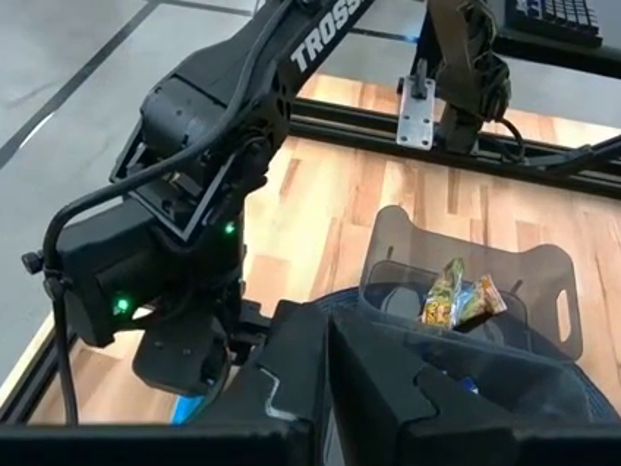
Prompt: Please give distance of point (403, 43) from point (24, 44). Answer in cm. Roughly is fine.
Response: Straight line: 202 cm.

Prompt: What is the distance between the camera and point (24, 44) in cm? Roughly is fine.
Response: I'd say 233 cm.

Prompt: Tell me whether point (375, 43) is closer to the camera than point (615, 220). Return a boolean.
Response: False

